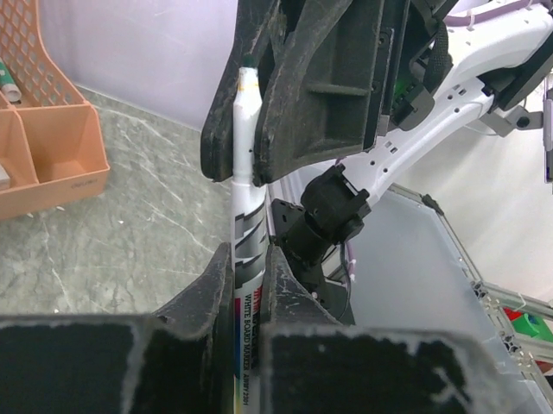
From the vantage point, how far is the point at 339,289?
22.21 inches

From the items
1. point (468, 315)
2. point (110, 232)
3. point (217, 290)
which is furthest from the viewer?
point (468, 315)

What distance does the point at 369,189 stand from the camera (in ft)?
1.542

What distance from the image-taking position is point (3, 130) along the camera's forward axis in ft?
1.202

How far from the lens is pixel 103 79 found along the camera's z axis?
0.638 meters

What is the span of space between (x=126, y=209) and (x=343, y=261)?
29.0 cm

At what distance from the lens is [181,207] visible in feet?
1.705

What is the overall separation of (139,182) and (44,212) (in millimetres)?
132

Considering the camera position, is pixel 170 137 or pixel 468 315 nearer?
pixel 170 137

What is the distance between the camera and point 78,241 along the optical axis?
0.403 metres

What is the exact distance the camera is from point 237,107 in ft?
0.305

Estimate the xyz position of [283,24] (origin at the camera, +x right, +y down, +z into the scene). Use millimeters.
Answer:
(2, -57, 117)

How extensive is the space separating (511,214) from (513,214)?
13 mm

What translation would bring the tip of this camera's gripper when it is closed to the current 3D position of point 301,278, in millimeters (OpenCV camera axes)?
(43, 83, 380)

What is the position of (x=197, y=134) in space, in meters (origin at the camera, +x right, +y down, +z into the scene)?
(-0.141, -0.130, 0.663)

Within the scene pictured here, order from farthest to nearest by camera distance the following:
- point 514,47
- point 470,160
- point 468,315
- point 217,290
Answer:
point 470,160, point 468,315, point 514,47, point 217,290

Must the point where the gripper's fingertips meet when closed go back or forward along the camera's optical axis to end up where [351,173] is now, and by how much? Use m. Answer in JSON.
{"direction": "forward", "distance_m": 0.331}

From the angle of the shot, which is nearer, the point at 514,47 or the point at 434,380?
the point at 434,380

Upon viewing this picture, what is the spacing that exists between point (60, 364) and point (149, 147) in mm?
577

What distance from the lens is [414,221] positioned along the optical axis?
2.894ft

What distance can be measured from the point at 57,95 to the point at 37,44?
0.217 ft

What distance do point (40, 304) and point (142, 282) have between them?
99mm

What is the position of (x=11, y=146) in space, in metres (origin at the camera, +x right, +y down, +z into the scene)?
(-0.273, -0.063, 0.376)

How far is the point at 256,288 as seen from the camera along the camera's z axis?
106 mm

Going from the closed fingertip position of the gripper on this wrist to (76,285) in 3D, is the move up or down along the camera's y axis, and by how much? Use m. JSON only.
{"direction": "down", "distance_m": 0.061}

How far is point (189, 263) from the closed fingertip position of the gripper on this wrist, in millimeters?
331
